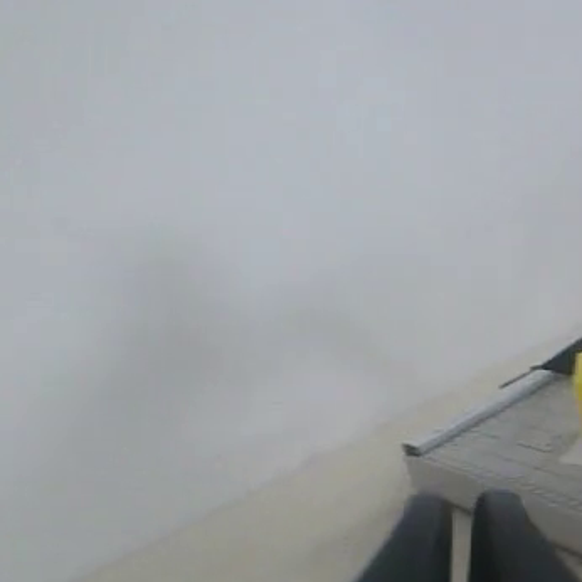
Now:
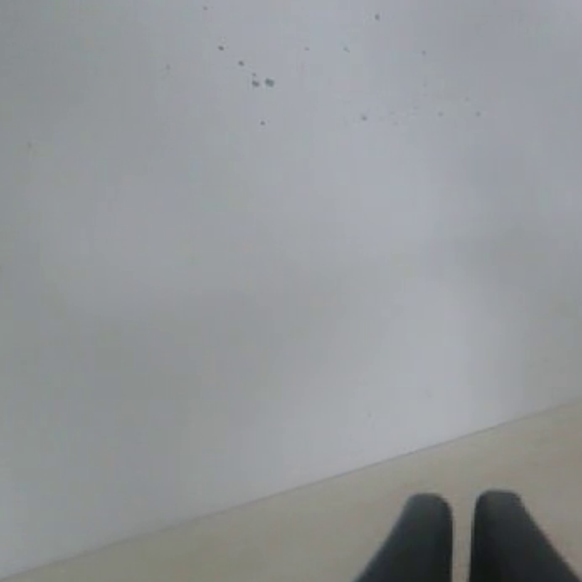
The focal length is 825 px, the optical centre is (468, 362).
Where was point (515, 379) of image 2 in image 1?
[149, 499]
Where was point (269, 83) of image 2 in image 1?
out of view
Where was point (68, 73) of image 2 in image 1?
out of view
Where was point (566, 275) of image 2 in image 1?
[190, 381]
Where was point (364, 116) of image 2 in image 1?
out of view
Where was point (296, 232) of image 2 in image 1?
out of view
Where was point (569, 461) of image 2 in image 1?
[216, 577]
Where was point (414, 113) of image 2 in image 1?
out of view
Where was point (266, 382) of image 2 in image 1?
out of view
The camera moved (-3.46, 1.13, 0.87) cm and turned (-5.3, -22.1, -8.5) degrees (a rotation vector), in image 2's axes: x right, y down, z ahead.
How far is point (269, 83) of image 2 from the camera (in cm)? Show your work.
In image 1: out of view, so can't triangulate
Depth ≈ 60.4 cm
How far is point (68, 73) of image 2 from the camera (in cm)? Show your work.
In image 1: out of view, so can't triangulate
Depth ≈ 56.8 cm
